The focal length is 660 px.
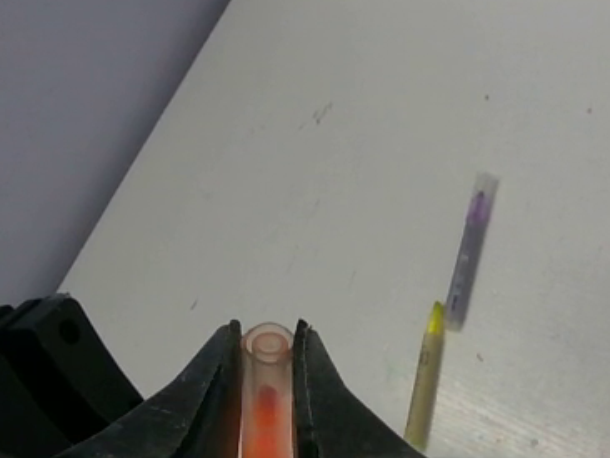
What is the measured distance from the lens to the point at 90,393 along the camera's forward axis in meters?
0.187

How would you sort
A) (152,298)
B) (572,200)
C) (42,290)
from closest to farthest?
(572,200), (152,298), (42,290)

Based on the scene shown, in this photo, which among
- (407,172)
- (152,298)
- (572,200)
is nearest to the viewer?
(572,200)

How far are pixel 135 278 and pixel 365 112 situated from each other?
28.6 centimetres

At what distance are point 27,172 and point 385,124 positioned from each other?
1.313 ft

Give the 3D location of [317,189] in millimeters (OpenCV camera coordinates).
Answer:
(11, -35, 586)

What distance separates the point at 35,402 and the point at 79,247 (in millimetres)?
632

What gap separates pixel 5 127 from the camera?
691mm

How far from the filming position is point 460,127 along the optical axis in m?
0.529

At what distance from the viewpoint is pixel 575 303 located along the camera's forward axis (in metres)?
0.410

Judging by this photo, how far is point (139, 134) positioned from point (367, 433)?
0.763m

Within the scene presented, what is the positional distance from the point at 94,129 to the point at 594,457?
0.621m

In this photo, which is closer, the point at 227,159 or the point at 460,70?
the point at 460,70

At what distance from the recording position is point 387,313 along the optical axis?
481 mm

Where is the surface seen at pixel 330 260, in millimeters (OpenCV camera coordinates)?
(21, 26, 536)

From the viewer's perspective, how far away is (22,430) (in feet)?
0.546

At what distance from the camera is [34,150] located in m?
0.716

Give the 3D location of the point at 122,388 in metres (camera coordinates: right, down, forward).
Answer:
(-0.056, 0.049, 0.198)

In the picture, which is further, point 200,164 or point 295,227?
point 200,164

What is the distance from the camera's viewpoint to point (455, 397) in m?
0.423

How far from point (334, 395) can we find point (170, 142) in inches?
26.78

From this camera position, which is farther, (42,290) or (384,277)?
(42,290)

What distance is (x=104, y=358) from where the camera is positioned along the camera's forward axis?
7.82 inches
